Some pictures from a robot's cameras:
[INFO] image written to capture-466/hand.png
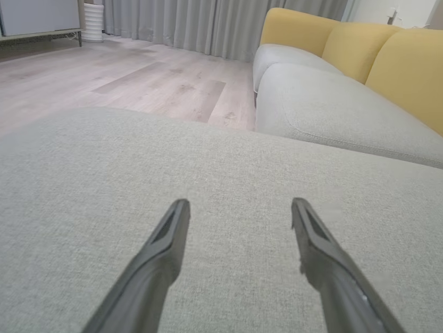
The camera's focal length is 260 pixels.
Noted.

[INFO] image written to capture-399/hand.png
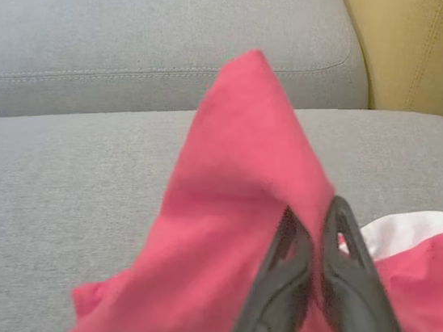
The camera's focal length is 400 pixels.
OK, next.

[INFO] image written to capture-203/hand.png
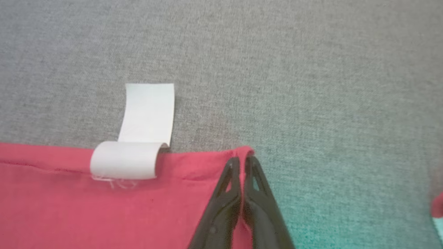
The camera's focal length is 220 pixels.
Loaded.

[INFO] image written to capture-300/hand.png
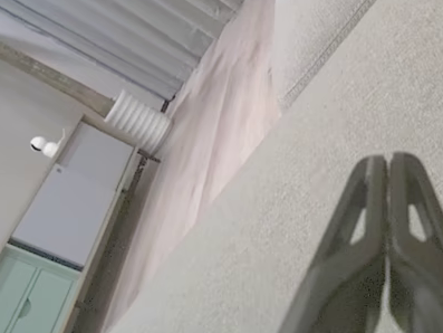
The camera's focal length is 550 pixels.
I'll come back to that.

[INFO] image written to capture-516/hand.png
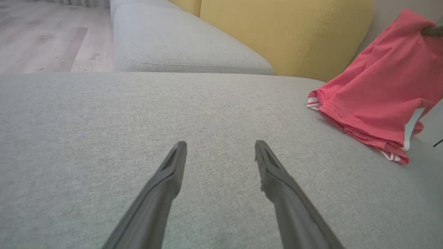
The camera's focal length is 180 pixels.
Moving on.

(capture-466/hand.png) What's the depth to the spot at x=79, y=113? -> 446 mm
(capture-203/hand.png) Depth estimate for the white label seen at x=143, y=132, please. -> 110 mm
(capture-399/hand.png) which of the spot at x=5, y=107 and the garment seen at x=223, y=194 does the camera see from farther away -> the spot at x=5, y=107
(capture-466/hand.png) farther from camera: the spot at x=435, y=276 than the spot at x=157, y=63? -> no
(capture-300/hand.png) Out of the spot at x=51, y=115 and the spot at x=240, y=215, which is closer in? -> the spot at x=240, y=215
